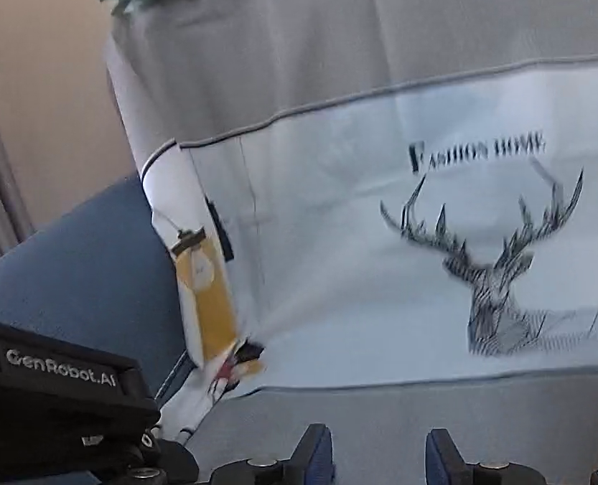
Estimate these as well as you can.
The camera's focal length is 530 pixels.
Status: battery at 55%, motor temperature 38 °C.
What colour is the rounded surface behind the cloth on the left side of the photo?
Dark blue
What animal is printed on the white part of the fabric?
A deer with antlers
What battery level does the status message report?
The battery level is reported as 55%.
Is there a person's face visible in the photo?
No, there isn't.
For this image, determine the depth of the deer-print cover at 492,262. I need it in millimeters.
460
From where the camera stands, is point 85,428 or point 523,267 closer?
point 85,428
